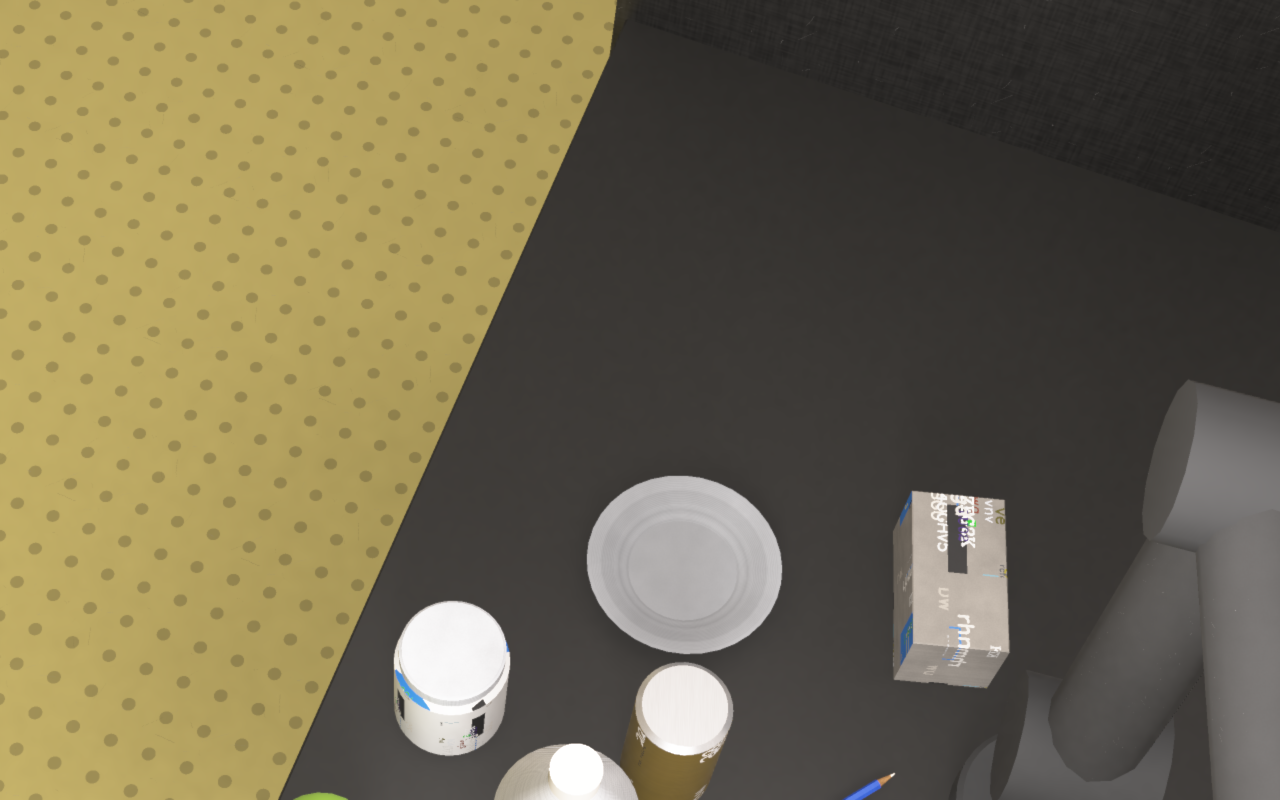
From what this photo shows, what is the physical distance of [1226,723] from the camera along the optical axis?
1072mm

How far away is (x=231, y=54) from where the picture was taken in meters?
2.556

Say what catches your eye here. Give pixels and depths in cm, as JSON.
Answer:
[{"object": "can", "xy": [676, 732], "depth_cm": 139.5}, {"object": "jar", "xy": [451, 678], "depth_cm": 141.6}]

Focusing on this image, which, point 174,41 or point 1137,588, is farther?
point 174,41

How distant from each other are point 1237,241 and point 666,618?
2.032 feet

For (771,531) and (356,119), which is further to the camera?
(356,119)

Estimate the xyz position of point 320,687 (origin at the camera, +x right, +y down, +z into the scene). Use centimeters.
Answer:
(-32.9, 29.6, 216.4)

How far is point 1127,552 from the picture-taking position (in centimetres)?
163.5

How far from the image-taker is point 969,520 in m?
1.556

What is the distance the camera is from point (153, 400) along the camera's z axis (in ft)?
7.579

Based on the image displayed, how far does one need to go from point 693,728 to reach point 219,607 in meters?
0.930

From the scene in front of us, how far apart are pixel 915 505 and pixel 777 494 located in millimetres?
122

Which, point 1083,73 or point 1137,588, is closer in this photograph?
point 1137,588

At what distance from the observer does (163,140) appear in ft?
8.146

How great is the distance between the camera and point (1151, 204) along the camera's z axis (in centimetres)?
180.7

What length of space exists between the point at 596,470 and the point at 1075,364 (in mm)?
409

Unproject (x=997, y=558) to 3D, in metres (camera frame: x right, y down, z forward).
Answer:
(0.262, 0.116, 1.542)

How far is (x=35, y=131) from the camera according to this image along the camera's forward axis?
2.471m
